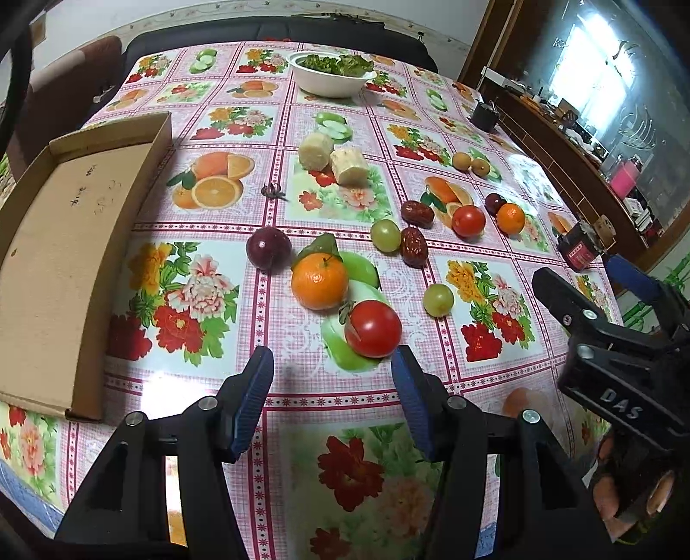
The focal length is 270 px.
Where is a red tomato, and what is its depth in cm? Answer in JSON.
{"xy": [372, 327], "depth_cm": 13.7}
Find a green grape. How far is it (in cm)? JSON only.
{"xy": [439, 300], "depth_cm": 16.9}
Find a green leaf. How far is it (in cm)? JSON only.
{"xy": [324, 244], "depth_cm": 16.2}
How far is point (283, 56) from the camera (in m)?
0.38
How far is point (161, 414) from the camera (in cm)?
11.2
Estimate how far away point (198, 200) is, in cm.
19.6
